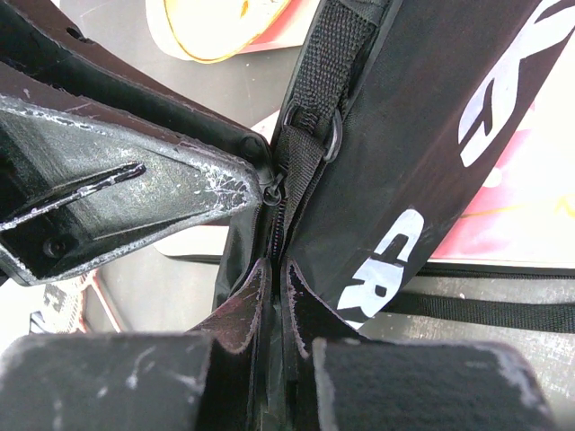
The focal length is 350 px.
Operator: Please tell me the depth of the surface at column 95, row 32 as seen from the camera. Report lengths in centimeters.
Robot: 59.3 centimeters
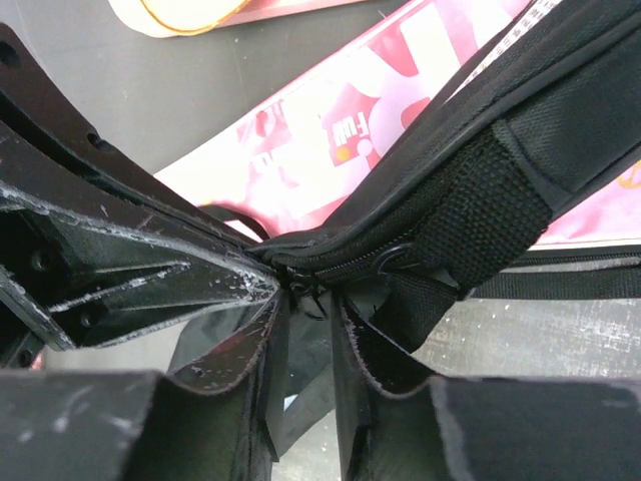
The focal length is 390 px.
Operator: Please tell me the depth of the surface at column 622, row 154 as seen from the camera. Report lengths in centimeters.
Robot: 8.9 centimeters
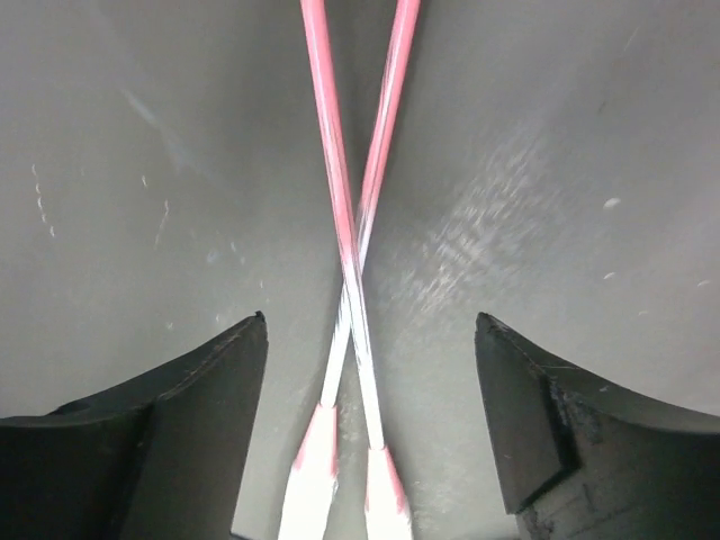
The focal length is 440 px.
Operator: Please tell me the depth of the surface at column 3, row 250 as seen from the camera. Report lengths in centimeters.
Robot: 18.6 centimeters
